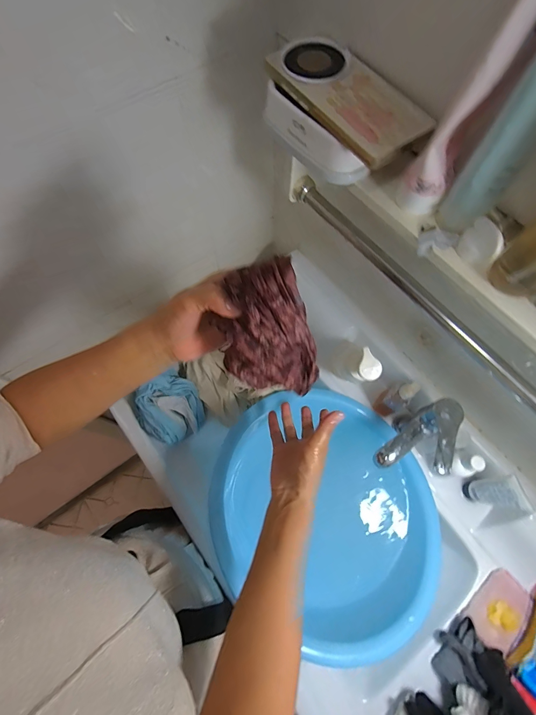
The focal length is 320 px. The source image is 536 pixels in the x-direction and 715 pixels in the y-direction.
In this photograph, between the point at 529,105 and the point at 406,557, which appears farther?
the point at 406,557

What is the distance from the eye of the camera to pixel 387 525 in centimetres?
55.0

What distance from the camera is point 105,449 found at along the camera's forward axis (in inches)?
51.07

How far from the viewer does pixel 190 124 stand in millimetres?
422

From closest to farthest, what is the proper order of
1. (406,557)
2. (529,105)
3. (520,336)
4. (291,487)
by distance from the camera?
1. (529,105)
2. (520,336)
3. (291,487)
4. (406,557)

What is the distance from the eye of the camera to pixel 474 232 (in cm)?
27.1

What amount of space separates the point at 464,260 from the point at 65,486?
148.6 cm

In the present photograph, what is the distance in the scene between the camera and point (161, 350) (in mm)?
309

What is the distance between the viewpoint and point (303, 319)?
28.1 cm

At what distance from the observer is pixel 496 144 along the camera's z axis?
21.6 centimetres

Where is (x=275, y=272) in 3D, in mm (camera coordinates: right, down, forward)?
(6, -63, 238)

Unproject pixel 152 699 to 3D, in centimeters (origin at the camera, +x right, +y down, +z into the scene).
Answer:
(-7.4, 21.8, 20.3)

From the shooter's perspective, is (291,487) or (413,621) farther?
(413,621)

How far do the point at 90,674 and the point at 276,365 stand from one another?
23.9 centimetres

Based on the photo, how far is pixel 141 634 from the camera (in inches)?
8.94

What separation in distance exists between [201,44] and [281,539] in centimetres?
55.5

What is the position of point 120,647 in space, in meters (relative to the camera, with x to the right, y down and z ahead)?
(-0.097, 0.191, 0.210)

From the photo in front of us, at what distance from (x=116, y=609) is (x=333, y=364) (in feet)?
1.675

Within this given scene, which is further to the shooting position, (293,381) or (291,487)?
(291,487)

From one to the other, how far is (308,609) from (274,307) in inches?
20.38

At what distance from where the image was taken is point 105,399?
0.339m

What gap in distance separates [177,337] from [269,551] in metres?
0.244

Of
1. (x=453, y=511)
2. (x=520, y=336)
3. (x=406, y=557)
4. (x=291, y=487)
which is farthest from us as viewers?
(x=453, y=511)
